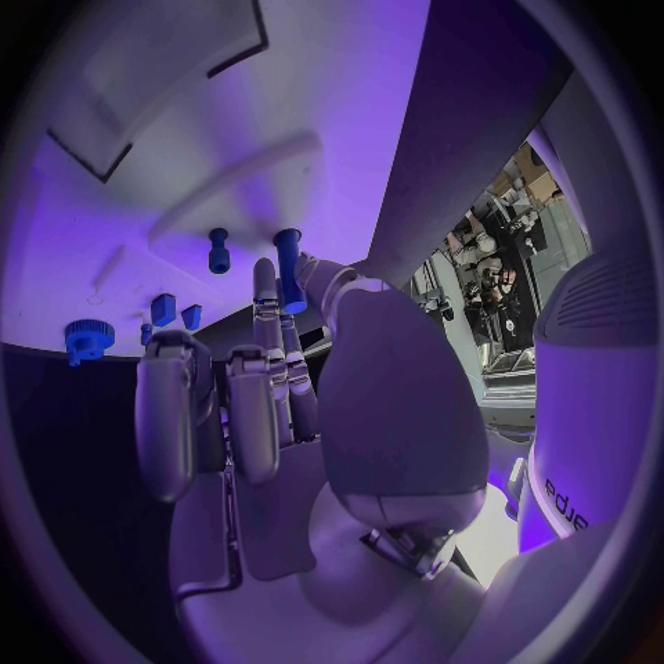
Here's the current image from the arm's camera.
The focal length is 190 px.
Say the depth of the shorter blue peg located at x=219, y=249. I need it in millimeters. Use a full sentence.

The shorter blue peg located at x=219, y=249 sits 92 millimeters from the camera.

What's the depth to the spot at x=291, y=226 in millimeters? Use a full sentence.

Measured from the camera, the spot at x=291, y=226 is 120 millimeters away.

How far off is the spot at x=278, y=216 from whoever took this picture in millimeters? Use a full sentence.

The range from the camera to the spot at x=278, y=216 is 106 millimeters.

